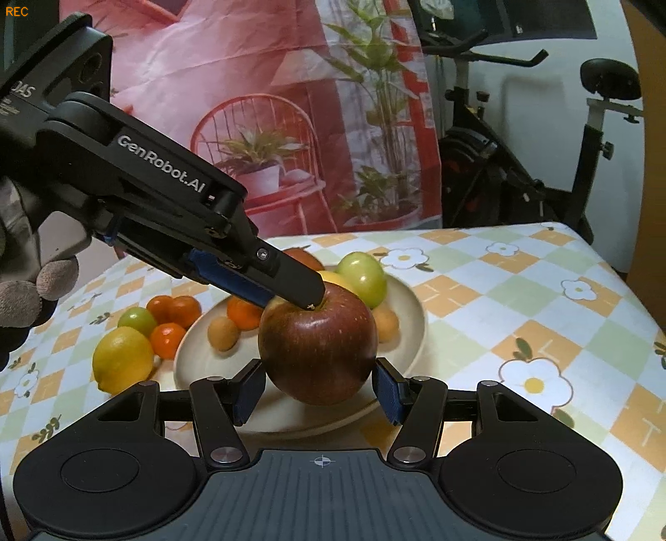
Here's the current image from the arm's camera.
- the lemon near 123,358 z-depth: 21.9 centimeters.
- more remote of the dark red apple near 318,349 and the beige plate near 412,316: The beige plate.
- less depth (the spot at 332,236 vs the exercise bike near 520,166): The spot at 332,236.
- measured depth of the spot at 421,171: 112.2 centimeters.
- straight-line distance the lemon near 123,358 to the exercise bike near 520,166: 120.1 centimeters.
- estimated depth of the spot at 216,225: 9.3 centimeters.
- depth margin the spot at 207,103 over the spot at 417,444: 71.0 centimeters.
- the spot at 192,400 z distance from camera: 8.1 centimeters.
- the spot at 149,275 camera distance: 49.3 centimeters.
